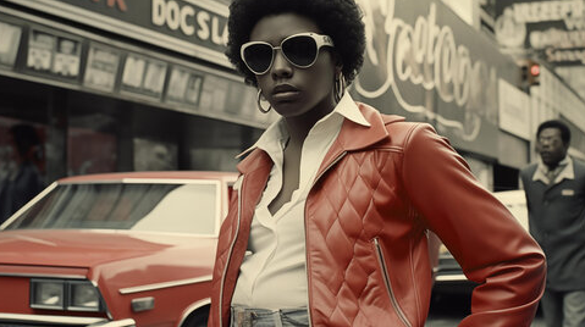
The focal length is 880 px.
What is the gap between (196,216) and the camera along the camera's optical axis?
19.8ft

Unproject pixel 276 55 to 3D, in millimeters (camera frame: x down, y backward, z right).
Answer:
(-251, -2047, -37)

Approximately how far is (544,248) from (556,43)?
1543 inches

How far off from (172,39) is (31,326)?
328 inches

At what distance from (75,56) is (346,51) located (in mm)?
9021

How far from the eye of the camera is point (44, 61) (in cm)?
1025

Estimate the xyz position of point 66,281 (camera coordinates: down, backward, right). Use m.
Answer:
(0.63, -4.69, -1.20)

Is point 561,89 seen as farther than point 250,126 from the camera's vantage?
Yes

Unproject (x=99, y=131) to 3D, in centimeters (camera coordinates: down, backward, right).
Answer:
(-51, -1388, -304)

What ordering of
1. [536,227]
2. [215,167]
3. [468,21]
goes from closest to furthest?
1. [536,227]
2. [215,167]
3. [468,21]

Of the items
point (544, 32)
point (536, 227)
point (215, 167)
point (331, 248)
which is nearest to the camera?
point (331, 248)

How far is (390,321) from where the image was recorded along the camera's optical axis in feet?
5.89

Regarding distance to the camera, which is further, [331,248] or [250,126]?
[250,126]

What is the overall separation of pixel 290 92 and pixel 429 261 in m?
0.50

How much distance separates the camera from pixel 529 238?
6.11 feet

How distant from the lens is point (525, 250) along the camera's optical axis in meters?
1.82

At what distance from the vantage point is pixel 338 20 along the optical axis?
7.08 feet

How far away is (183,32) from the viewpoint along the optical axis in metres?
12.9

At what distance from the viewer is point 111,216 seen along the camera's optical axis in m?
6.09

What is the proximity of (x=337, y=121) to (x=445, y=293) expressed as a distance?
854 cm

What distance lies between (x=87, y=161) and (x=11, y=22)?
4139 mm

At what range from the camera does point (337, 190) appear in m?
1.89

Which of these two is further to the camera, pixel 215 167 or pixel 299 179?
pixel 215 167
